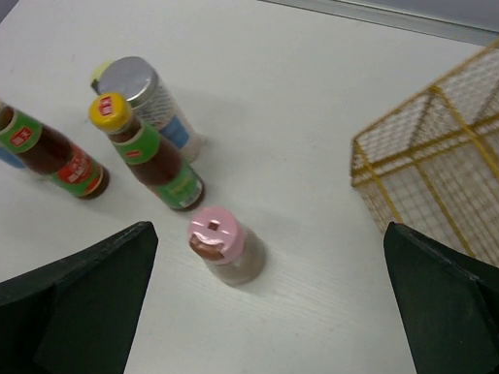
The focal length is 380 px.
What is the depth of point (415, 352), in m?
0.115
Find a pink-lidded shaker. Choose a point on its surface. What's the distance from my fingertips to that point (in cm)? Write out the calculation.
Where the fingertips would meet: pixel (267, 230), depth ≈ 14.9 cm
Pink-lidded shaker: pixel (224, 244), depth ≈ 33.1 cm
Forward = object depth − fingertip depth = 33.1 − 14.9 = 18.2 cm
Right of the fingertips ≈ -3.7 cm
Down from the fingertips ≈ 3.8 cm
Distance = √(forward² + right² + down²) = √(18.2² + (-3.7)² + 3.8²) = 19.0 cm
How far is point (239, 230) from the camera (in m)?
0.341
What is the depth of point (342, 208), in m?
0.436
